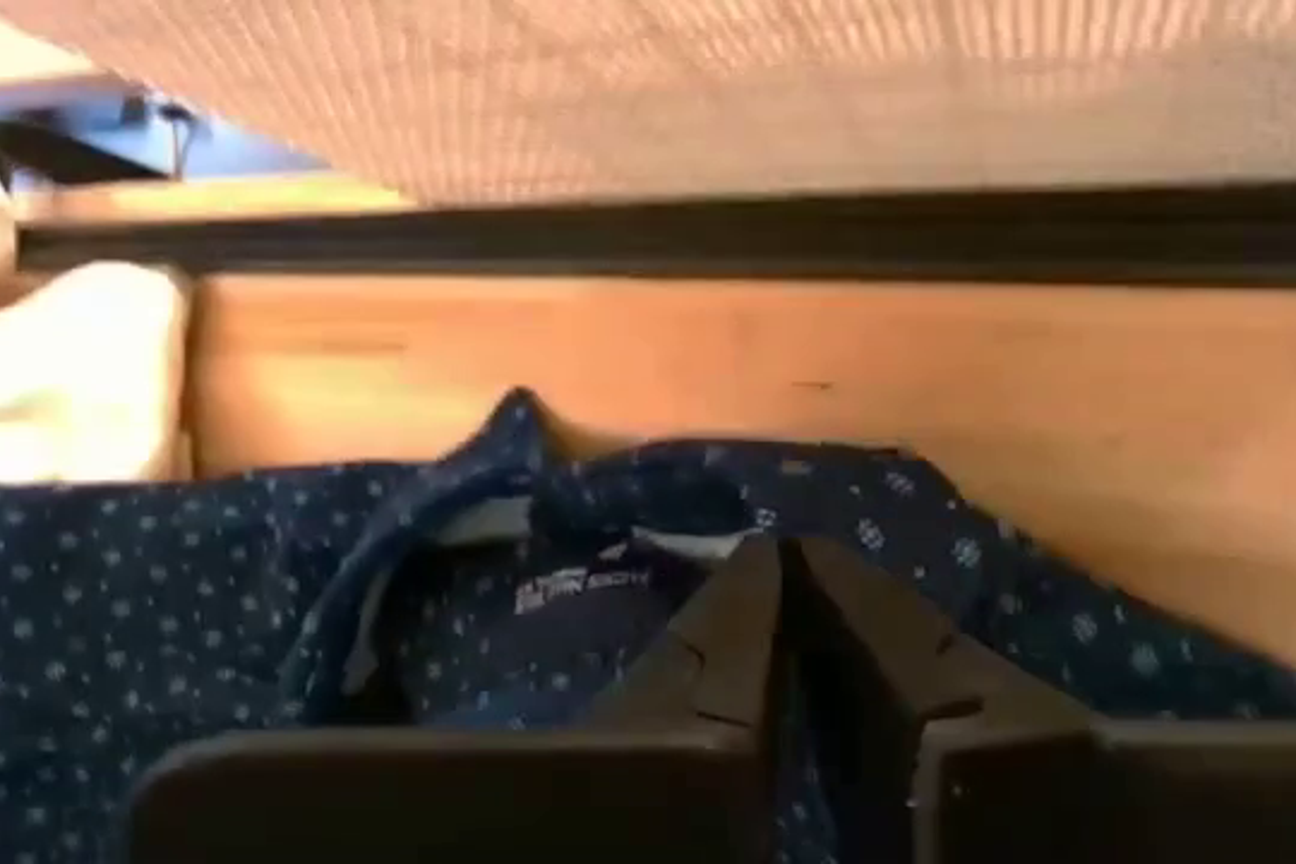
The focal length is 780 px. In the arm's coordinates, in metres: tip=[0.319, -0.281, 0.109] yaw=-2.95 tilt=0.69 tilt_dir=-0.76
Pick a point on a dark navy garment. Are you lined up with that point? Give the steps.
Dark navy garment: at (169, 613)
Where the gripper would land if lowered straight down: (936, 575)
Error right in the picture ≈ -0.257 m
Error up in the picture ≈ -0.014 m
Picture right, in the arm's axes = (cos(yaw), sin(yaw)) = (cos(-2.95), sin(-2.95)) = (-0.982, -0.190)
Picture up, in the arm's axes = (-sin(yaw), cos(yaw)) = (0.190, -0.982)
Move = error right * picture right + error up * picture up = -0.257 * (-0.982, -0.190) + (-0.014) * (0.190, -0.982) = (0.250, 0.063) m
New position = tip + move = (0.319, -0.281) + (0.250, 0.063) = (0.569, -0.218) m
Distance to move = sqrt(0.250^2 + 0.063^2) = 0.258 m
Lined up (within 0.02 m)? 0.258 >= 0.02, so no
